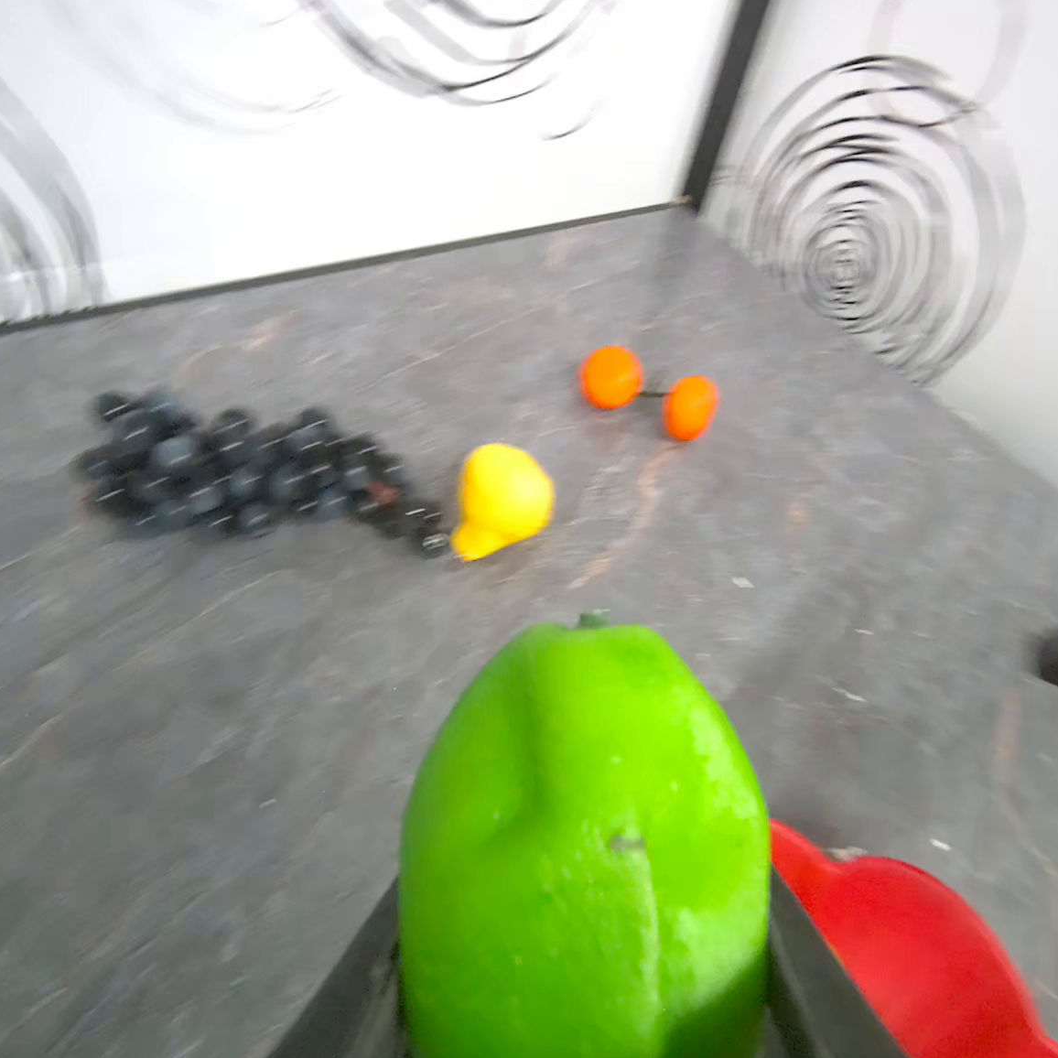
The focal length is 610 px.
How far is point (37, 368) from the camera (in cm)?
37.3
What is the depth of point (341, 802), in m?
0.267
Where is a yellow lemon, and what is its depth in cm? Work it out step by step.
Pixel: (507, 489)
Edge pixels: (497, 550), (514, 446)
Size in the image = sqrt((514 - 497)**2 + (550 - 446)**2) = 105 px
Physical size ~ 5.6 cm
Depth = focal length * physical size / size in the image = 610 * 5.6 / 105 = 32.5 cm
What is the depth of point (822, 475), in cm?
47.6
